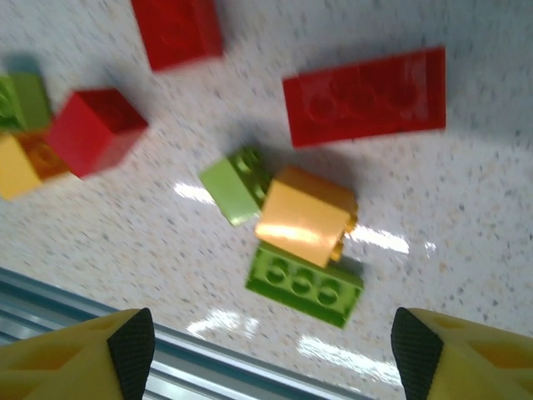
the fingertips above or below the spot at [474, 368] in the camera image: above
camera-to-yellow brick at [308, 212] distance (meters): 0.15
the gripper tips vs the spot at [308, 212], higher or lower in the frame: lower
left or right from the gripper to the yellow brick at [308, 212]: right
